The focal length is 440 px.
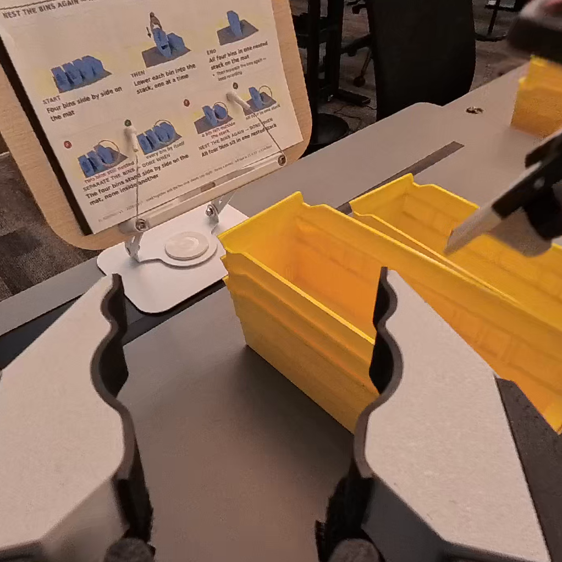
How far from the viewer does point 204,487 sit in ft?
1.253

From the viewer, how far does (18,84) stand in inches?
14.52

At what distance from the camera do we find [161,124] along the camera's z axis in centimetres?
45.3

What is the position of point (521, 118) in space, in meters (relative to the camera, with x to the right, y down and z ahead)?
(0.457, -0.309, 0.916)

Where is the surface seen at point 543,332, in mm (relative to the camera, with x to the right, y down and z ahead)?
(189, 39, 335)

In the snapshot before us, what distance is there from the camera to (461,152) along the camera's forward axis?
839mm

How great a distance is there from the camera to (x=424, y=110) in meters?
0.976

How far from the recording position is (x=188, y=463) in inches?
15.65

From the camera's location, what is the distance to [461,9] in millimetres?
1255

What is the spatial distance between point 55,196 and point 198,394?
0.239m

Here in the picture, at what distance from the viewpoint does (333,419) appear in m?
0.434

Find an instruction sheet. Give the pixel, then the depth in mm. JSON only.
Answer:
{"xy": [114, 11], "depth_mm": 406}
